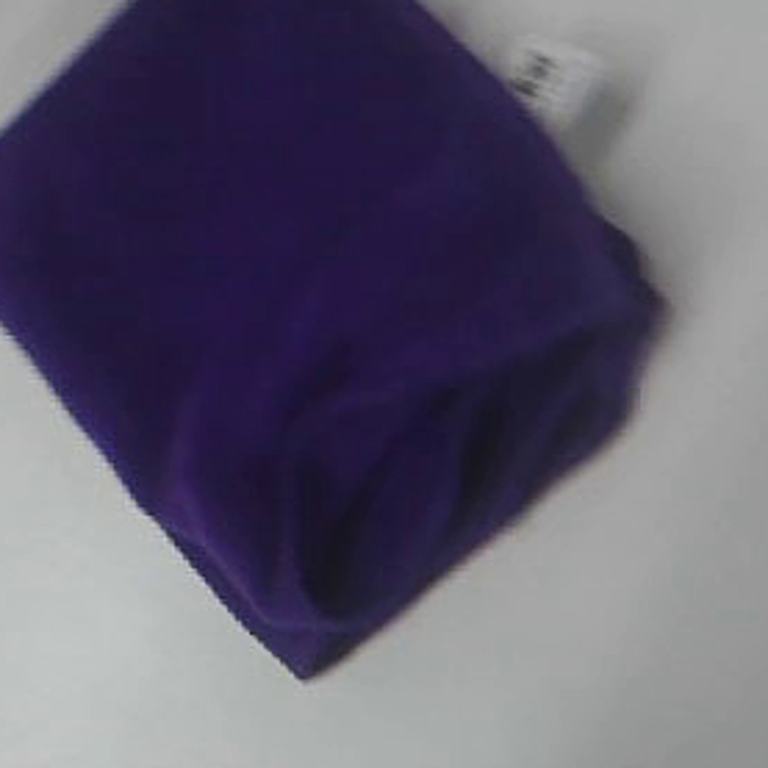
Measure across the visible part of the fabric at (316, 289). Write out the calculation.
Real span: about 16.1 cm
Edges: (100, 34), (509, 516)
Apparent span = sqrt((509 - 100)^2 + (516 - 34)^2) = 632 px
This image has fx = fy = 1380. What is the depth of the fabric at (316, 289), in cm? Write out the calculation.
Distance = focal length * real span / apparent span = 1380 * 16.1 / 632 = 35.2 cm
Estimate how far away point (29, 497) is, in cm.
36.9
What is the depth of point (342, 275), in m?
0.34
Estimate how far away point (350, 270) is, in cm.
33.8
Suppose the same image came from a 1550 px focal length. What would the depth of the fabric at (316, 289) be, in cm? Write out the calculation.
Distance = focal length * real span / apparent span = 1550 * 16.1 / 632 = 39.5 cm
